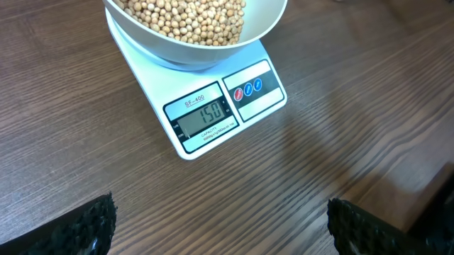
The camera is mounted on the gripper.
**Question:** Fingers closer to the bowl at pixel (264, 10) or the white scale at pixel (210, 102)? Use a full sentence.
**Answer:** When the white scale and the bowl are compared by distance to the fingertips, the closer is the white scale.

